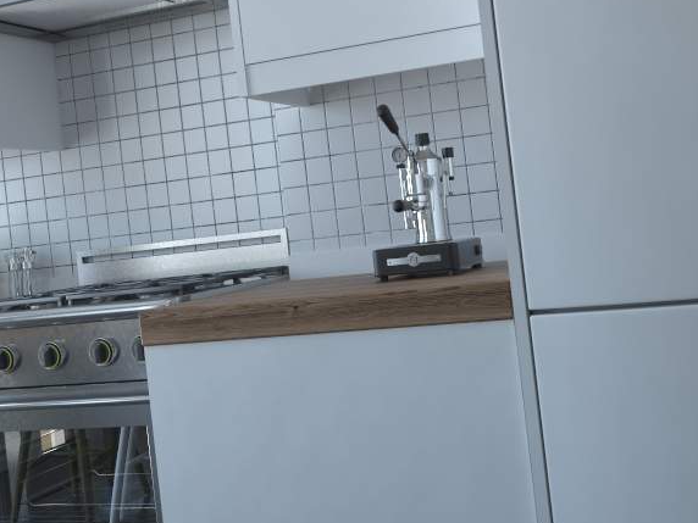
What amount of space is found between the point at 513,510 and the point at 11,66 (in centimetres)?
193

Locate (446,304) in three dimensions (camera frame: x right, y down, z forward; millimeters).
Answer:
(180, 78, 2002)

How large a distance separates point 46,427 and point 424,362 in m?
1.02

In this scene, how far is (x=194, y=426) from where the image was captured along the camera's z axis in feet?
7.25

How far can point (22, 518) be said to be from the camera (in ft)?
8.54

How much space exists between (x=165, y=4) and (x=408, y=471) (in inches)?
62.9

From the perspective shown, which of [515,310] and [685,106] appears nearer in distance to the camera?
[685,106]

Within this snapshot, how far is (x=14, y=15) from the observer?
116 inches

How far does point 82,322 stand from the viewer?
98.1 inches

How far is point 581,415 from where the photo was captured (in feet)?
6.30

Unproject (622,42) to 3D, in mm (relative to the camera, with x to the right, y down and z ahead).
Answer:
(470, -378, 1838)

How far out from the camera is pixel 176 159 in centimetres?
313

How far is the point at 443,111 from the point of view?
8.84 ft

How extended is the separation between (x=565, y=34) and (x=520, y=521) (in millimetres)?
881

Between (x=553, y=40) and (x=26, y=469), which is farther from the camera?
(x=26, y=469)

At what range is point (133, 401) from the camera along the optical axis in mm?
2398

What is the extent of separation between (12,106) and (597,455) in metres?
1.95

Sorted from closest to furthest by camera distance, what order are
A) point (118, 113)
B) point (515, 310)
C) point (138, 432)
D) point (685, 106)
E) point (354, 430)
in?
point (685, 106)
point (515, 310)
point (354, 430)
point (138, 432)
point (118, 113)

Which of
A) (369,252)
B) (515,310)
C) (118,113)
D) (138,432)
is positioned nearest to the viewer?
(515,310)

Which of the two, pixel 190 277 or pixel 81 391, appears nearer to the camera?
pixel 81 391

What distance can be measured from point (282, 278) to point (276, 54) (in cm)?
73

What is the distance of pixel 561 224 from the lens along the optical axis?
6.26 feet

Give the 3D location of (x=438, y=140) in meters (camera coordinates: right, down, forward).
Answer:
(0.23, -0.31, 2.70)
